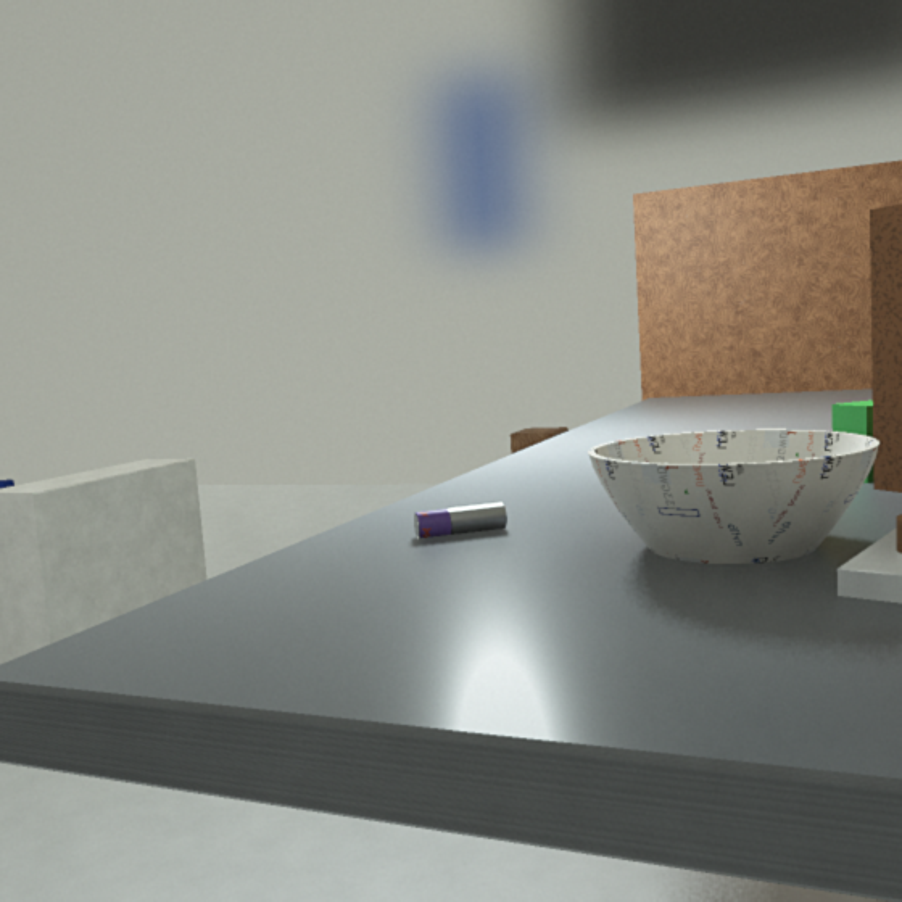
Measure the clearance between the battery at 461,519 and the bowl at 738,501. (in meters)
0.067 m

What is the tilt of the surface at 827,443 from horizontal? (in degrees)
73 degrees

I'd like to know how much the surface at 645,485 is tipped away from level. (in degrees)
68 degrees

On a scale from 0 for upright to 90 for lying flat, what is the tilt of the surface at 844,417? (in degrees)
0 degrees

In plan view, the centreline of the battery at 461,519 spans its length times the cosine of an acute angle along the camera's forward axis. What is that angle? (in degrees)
76 degrees

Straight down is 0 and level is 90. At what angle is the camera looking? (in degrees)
84 degrees

